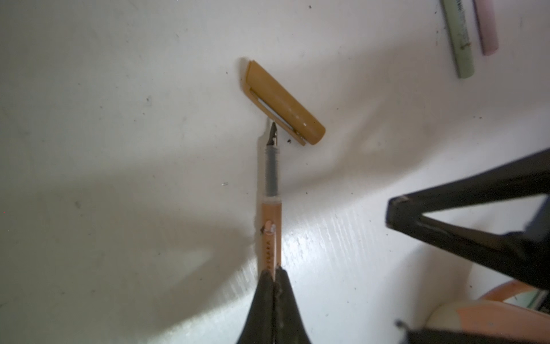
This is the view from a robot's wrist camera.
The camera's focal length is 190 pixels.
shift to point the jaws at the green pen at 463,49 = right: 176 millimeters, up: 103 millimeters
gripper lateral delta to the tan-brown pen cap at 262,87 = left: 5 millimeters
left-right and up-down from the gripper's centerline to the tan pen at 272,198 = left: 0 millimeters, up: 22 millimeters
Aim at the tan-brown pen cap at 262,87 image vertical direction = up
forward reach from the jaw tips to the green pen at 463,49 = 141 millimeters
